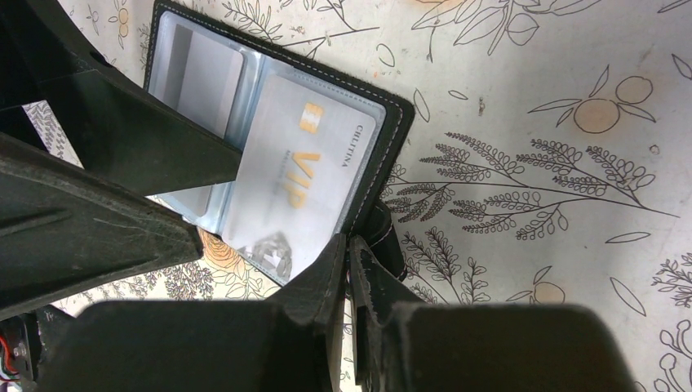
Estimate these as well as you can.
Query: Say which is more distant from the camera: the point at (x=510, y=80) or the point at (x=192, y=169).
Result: The point at (x=192, y=169)
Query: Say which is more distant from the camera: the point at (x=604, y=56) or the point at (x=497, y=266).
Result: The point at (x=497, y=266)
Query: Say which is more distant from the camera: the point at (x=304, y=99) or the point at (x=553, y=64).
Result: The point at (x=304, y=99)
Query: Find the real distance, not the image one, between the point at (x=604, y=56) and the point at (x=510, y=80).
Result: 2.6 centimeters
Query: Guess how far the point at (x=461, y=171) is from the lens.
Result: 12.9 centimeters
